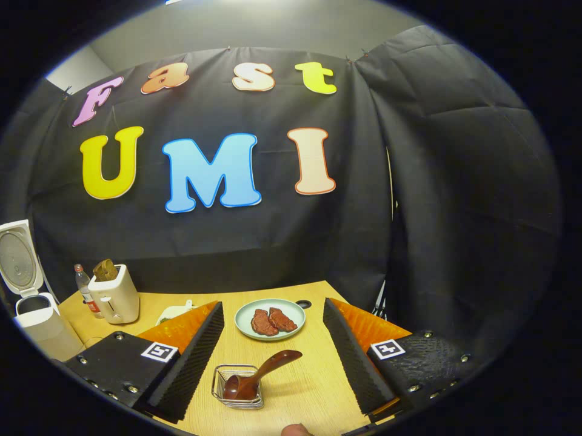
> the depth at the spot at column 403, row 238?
about 668mm
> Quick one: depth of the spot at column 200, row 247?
about 621mm
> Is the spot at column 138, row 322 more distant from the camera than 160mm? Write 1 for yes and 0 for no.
1
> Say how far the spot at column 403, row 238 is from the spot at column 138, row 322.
about 986mm
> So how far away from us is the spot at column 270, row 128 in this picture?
about 675mm
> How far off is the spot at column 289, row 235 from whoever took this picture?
about 700mm
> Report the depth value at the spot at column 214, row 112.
about 611mm
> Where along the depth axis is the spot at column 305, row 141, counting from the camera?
about 703mm
